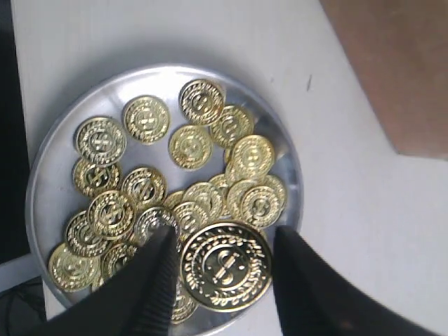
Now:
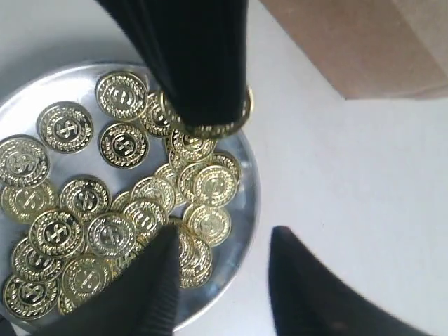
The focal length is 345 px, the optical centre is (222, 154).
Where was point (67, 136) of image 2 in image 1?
[145, 126]
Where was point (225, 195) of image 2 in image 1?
[267, 218]
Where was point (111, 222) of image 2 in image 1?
[161, 216]
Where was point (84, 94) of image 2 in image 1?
[170, 93]
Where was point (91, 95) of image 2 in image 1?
[176, 95]
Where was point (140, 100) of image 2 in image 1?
[216, 109]
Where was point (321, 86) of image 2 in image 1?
[377, 138]
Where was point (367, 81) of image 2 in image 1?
[427, 140]
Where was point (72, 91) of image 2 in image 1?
[161, 88]
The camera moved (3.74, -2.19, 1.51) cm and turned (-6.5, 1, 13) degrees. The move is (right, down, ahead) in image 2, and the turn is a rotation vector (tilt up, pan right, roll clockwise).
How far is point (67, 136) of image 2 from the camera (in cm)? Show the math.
Same point in image 1: (145, 126)
Lens distortion: small
With the camera's turn undone = (145, 126) rotated by (6.5, -1, -13) degrees = (129, 105)
Disparity in x = 129 − 67 = 62 px
Pixels from centre = 129 − 222 = -93 px
Depth = (focal length × move right − pixels from centre × move ahead) / disparity = (345 × 3.74 − (-93) × 1.51) / 62 = (1290.3 − (-140.43)) / 62 = 1430.73 / 62 = 23.1 cm
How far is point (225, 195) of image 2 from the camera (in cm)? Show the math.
Same point in image 1: (267, 218)
Lens distortion: small
With the camera's turn undone = (267, 218) rotated by (6.5, -1, -13) degrees = (269, 168)
Disparity in x = 269 − 225 = 44 px
Pixels from centre = 269 − 222 = 47 px
Depth = (focal length × move right − pixels from centre × move ahead) / disparity = (345 × 3.74 − 47 × 1.51) / 44 = (1290.3 − 70.97) / 44 = 1219.33 / 44 = 27.7 cm
